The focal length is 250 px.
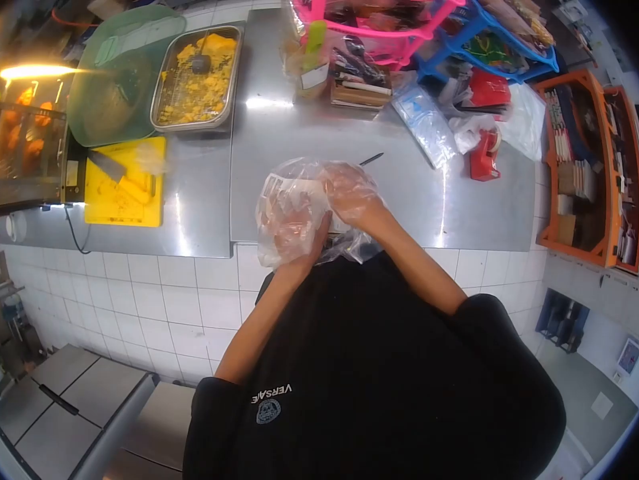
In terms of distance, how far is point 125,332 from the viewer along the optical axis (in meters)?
1.476

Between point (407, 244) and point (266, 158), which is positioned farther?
point (266, 158)

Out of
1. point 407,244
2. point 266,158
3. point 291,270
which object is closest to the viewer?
point 407,244

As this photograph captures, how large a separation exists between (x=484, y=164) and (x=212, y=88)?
736mm

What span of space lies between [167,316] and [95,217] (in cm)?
120.4

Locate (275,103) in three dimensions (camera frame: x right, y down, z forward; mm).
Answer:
(-104, -340, 533)

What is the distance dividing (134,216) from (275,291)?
1.620ft

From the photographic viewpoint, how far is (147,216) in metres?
0.556

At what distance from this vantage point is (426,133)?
55.0 centimetres

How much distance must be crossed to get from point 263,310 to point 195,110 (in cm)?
49.7

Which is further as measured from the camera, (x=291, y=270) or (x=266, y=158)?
(x=266, y=158)

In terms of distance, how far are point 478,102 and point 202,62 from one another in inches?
27.51

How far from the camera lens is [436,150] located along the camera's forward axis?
1.846 feet

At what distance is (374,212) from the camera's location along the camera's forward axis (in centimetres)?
38.1

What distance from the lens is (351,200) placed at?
381 millimetres

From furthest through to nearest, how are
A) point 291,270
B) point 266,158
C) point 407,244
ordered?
point 266,158 → point 291,270 → point 407,244

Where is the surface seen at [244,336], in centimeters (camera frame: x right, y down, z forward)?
(-12.8, 16.8, 38.6)

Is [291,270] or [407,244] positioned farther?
[291,270]

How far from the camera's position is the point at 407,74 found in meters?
0.494

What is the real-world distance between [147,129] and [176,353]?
67.96 inches

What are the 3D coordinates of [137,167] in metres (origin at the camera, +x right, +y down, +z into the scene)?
(-0.491, -0.202, 0.510)

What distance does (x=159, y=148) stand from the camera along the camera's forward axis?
51.4 centimetres

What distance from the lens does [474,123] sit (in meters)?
0.499
